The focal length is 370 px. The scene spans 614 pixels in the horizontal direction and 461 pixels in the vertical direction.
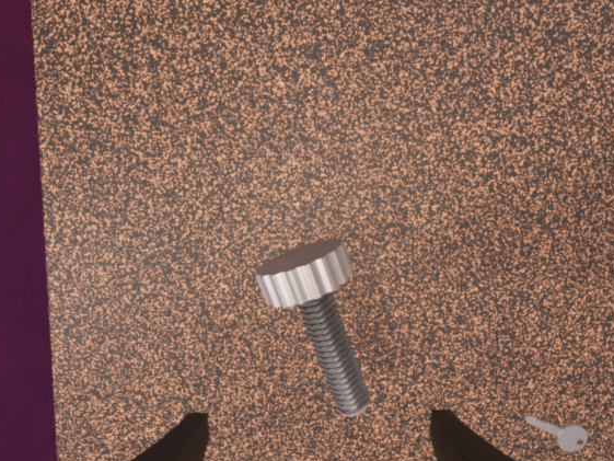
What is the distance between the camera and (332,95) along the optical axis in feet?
0.64

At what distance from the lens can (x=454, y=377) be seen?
0.22 m

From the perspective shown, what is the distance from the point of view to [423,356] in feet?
0.72

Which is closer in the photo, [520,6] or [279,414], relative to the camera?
[520,6]

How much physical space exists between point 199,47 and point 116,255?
0.409 ft

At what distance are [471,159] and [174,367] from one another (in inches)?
8.37

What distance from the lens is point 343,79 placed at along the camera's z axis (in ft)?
0.64

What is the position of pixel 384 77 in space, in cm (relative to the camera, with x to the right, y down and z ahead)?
(4.2, -8.2, 19.2)

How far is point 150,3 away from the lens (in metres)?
0.19

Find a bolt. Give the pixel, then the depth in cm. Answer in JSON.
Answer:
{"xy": [321, 315], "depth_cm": 18.3}

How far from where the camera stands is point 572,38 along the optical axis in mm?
185

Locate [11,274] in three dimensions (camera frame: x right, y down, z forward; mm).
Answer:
(-490, 73, 629)

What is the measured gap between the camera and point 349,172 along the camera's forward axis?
0.20 m

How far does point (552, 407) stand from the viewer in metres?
0.22

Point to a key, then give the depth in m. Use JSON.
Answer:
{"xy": [563, 434], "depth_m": 0.222}

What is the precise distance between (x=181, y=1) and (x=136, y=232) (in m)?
0.12
